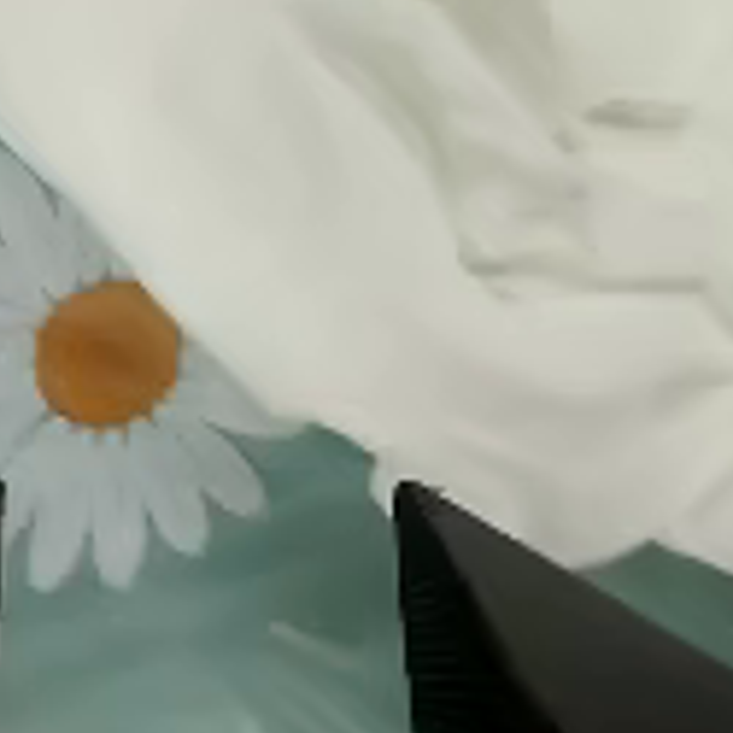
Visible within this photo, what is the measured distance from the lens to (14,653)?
0.336 meters

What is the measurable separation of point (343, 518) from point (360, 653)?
1.52 inches

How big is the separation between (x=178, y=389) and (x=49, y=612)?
0.205ft

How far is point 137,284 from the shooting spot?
1.110ft

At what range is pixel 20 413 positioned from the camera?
328 millimetres

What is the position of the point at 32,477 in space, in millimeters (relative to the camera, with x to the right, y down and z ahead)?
(-79, 27, 331)

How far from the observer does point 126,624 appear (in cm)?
35.0

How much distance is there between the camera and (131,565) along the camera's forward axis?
0.348 metres

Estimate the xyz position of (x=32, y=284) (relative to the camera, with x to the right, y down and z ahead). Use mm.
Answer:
(-78, -19, 325)

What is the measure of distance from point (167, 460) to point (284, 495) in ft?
0.115

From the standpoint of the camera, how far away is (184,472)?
35.1 cm

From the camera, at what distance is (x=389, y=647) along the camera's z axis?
0.389 metres

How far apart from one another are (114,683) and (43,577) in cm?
3.4

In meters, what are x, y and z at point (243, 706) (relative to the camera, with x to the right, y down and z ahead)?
(-0.032, 0.089, 0.370)

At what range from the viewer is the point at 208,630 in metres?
0.361

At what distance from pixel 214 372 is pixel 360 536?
0.209 feet

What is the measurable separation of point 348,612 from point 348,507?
2.9 cm

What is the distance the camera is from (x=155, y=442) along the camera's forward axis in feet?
1.136
